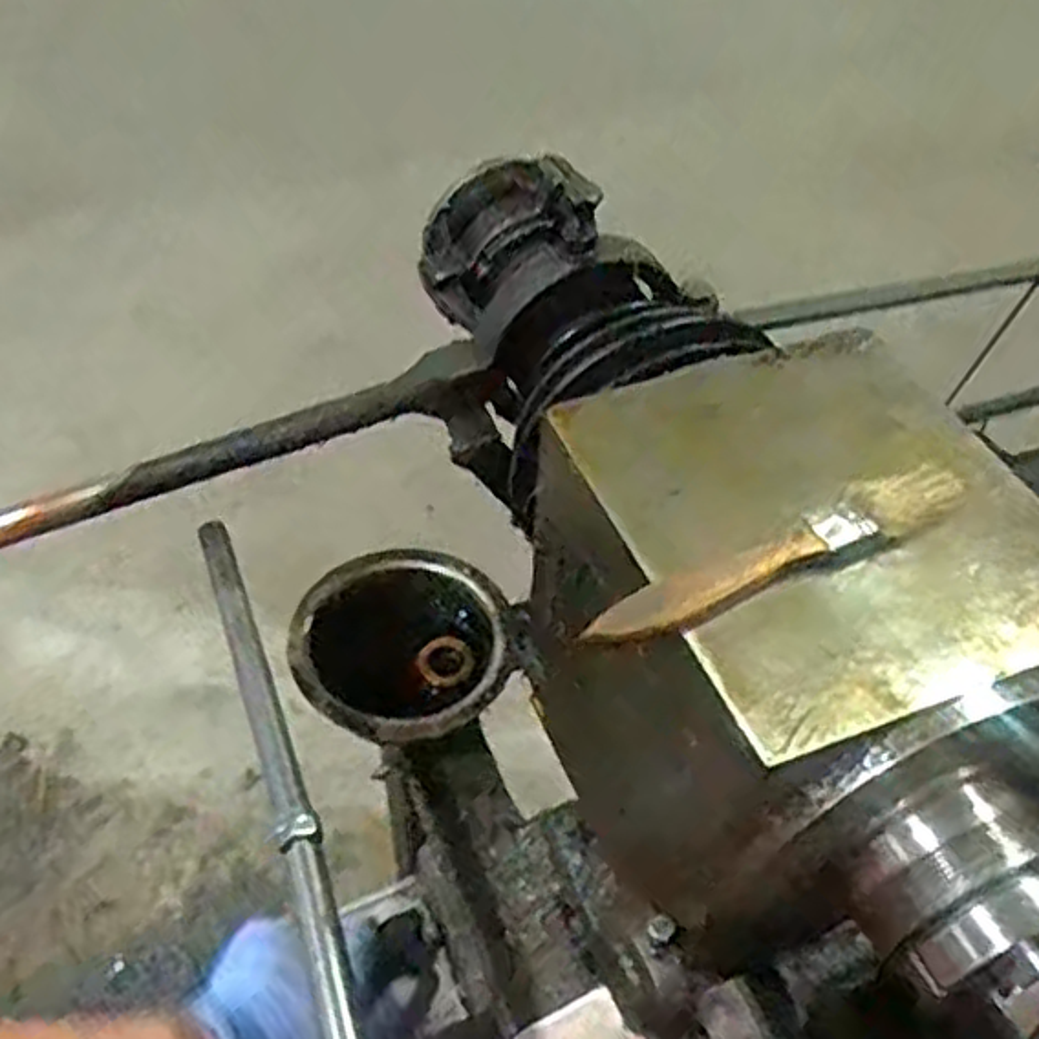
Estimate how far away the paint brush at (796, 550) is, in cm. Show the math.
Edges: (582, 641), (959, 476)
Actual span across the view ≈ 14.1 cm
Apparent span = √((959 − 582)² + (641 − 476)²) = 412 px
Focal length ≈ 1070 px
Depth = focal length × actual span / apparent span = 1070 × 14.1 / 412 = 36.6 cm
